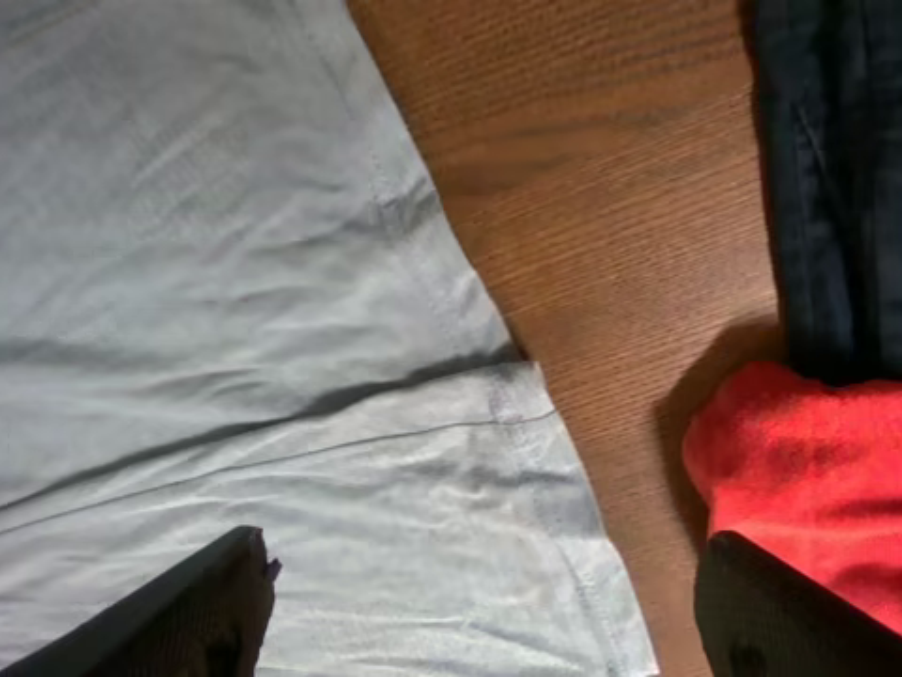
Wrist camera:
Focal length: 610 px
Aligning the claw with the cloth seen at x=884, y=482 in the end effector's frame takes 12.3 centimeters to the right and 4.7 centimeters down.
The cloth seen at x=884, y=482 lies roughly 15.4 centimeters from the fingertips.
